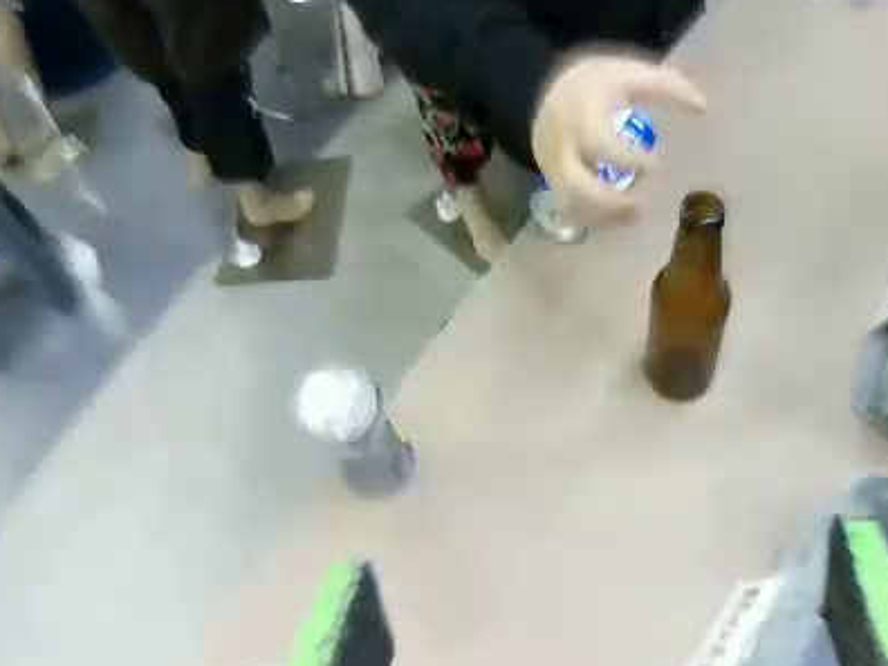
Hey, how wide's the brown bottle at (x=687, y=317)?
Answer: Roughly 0.050 m.
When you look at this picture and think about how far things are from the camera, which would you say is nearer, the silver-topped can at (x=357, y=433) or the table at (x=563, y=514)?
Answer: The silver-topped can.
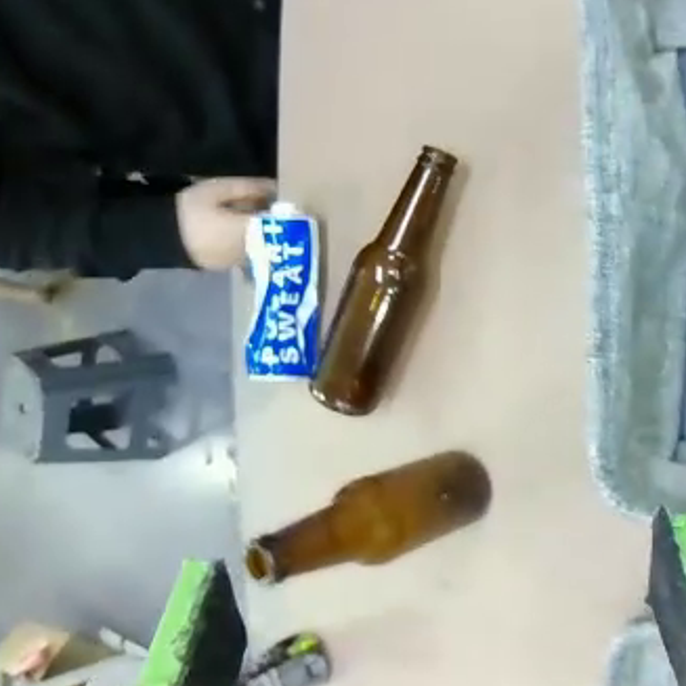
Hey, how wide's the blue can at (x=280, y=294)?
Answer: Roughly 0.051 m.
